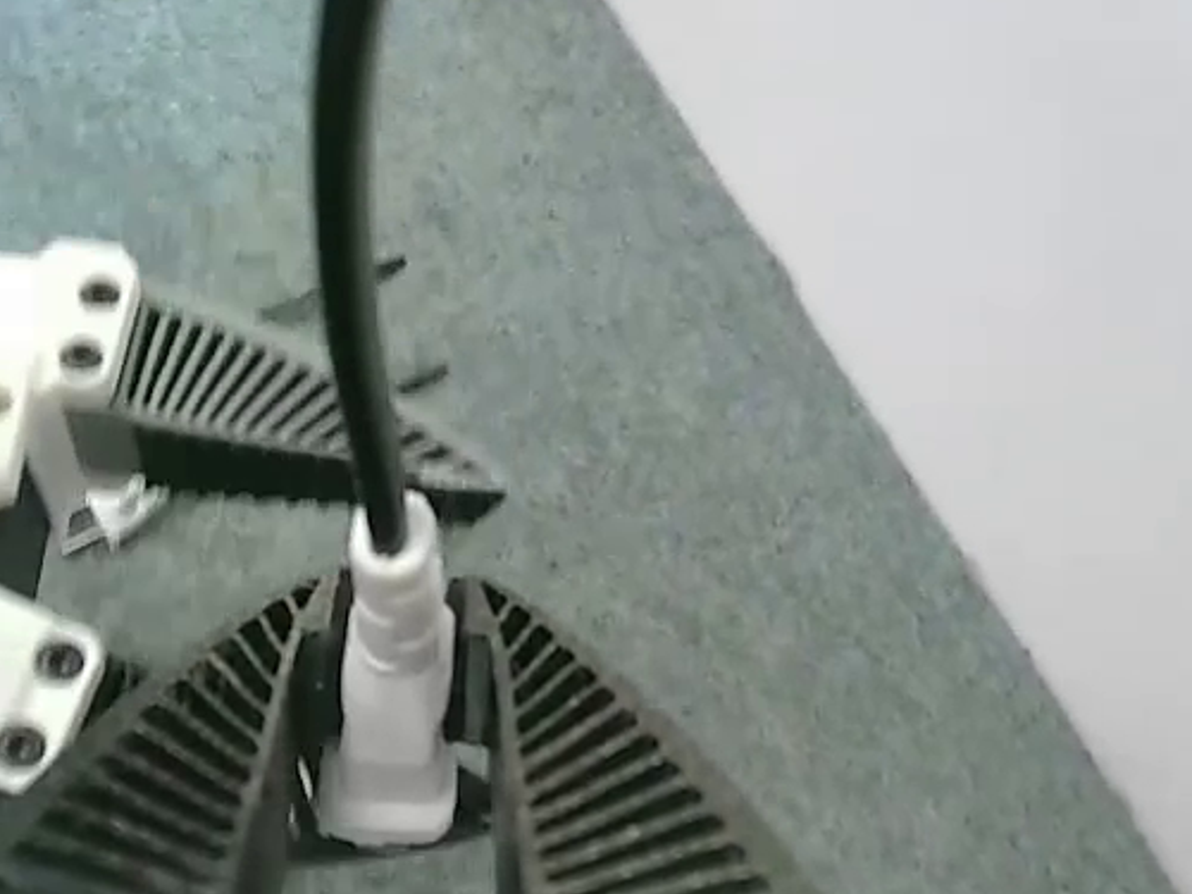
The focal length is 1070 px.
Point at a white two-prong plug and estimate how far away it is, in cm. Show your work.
Pixel: (387, 749)
Endpoints: (341, 663), (452, 677)
Size in the image = √((452 − 341)² + (677 − 663)²) = 112 px
Real size ≈ 1.3 cm
Distance from the camera = focal length × real size / size in the image = 1070 × 1.3 / 112 = 12.4 cm
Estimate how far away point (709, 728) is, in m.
0.44
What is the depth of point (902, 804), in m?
0.45
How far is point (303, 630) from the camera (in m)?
0.12
